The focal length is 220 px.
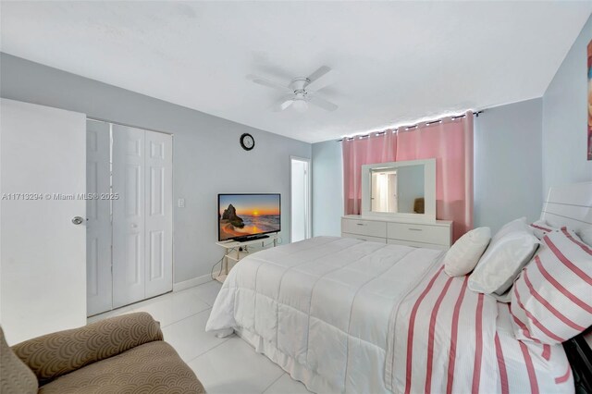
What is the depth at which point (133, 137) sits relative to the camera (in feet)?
8.36

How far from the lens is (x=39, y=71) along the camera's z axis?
1.97 metres

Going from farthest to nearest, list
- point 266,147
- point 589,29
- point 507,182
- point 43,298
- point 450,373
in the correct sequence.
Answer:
point 266,147
point 507,182
point 43,298
point 589,29
point 450,373

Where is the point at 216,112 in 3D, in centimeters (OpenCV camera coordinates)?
(-110, -118, 309)

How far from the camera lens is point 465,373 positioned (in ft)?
2.98

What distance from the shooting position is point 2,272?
1.71 metres

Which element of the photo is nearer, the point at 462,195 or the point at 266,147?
the point at 462,195

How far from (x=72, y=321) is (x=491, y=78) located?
4529 millimetres

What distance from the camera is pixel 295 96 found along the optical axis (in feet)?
7.27

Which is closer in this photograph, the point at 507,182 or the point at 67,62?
the point at 67,62

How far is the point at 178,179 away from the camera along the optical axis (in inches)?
114

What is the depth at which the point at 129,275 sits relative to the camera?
2529 mm

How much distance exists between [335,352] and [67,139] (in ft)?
9.13

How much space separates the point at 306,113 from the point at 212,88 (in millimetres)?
1272

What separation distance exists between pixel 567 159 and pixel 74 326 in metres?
4.45

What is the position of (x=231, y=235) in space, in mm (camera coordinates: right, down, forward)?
(-962, 575, 3316)

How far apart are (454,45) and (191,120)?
293 centimetres

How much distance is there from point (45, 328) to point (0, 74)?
2133mm

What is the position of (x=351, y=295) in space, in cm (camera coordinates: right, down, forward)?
(32, 58, 130)

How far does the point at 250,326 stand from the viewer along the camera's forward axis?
1.71 m

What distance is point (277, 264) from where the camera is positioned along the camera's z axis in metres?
1.76

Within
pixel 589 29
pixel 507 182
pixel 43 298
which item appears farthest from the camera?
pixel 507 182

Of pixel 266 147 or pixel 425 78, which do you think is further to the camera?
pixel 266 147
